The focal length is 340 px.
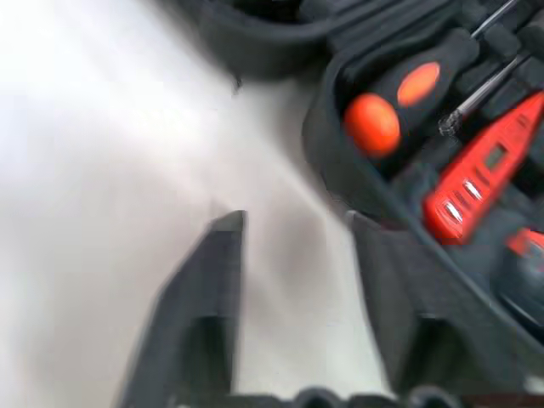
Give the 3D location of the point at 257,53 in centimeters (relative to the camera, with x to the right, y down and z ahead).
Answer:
(-0.5, -5.4, 11.9)

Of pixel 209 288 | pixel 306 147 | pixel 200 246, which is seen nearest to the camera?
pixel 209 288

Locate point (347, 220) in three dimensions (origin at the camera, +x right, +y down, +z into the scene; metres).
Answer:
(0.026, 0.005, 0.118)

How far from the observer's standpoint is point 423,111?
120mm

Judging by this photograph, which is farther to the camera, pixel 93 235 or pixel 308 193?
pixel 308 193

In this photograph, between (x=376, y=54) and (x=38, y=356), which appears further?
(x=376, y=54)

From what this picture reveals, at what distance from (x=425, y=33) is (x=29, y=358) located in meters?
0.174

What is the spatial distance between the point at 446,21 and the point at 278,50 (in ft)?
0.277

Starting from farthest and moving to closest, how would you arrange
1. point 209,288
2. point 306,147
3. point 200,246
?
1. point 306,147
2. point 200,246
3. point 209,288

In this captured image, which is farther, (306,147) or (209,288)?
(306,147)

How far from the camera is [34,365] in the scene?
0.081m

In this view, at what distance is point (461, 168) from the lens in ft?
0.385

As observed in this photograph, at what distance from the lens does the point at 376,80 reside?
125mm

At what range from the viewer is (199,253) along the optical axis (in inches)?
3.47

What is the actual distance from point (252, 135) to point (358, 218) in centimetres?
4.7

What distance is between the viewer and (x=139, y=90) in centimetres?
11.9

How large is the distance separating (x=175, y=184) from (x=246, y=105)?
41 mm

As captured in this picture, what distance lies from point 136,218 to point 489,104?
14.5 cm

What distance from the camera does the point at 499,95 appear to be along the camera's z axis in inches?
5.65

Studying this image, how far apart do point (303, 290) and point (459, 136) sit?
0.281ft

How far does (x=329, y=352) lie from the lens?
0.315 feet

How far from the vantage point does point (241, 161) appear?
0.388ft

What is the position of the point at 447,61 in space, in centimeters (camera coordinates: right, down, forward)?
(7.0, -5.8, 13.3)
